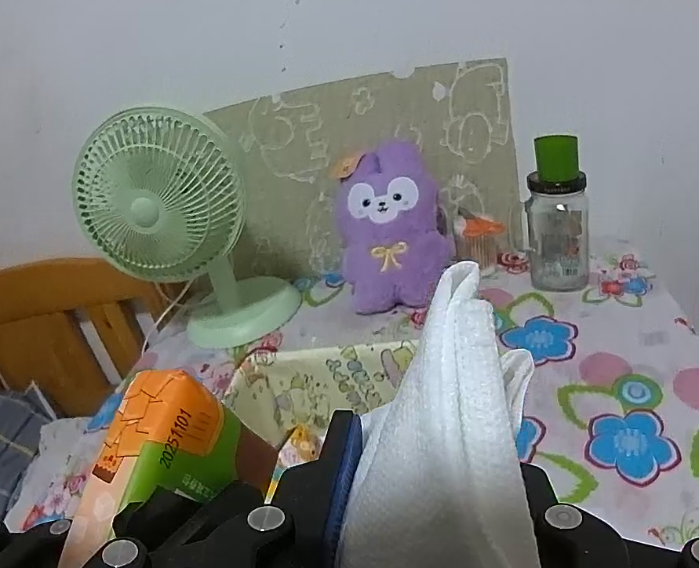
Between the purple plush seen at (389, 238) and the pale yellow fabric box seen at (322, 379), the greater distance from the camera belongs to the purple plush.
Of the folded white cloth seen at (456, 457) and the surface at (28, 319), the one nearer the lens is the folded white cloth seen at (456, 457).
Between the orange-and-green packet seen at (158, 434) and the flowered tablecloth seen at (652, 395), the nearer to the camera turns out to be the orange-and-green packet.
